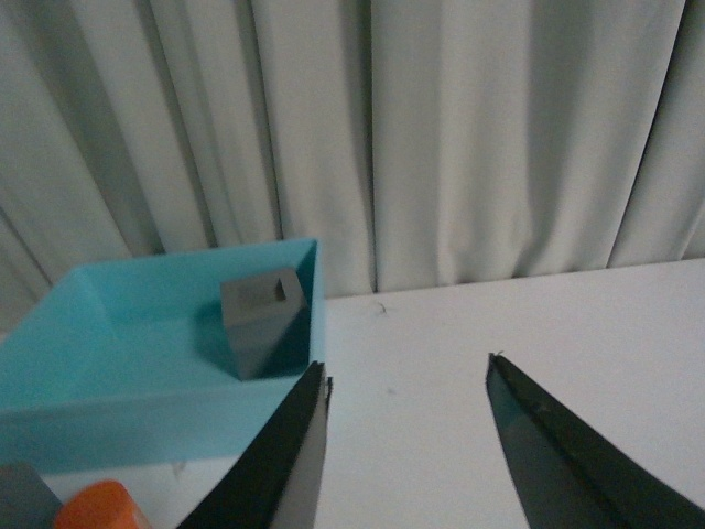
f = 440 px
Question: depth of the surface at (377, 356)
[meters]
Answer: 0.516 m.

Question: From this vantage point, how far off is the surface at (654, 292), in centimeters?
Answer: 56.2 cm.

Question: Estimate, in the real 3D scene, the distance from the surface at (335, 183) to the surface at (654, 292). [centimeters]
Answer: 43.4 cm.

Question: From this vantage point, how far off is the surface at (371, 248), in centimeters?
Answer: 57.9 cm.

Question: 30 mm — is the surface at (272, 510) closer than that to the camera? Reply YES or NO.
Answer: NO.

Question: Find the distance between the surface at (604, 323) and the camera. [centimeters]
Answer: 52.6 cm.

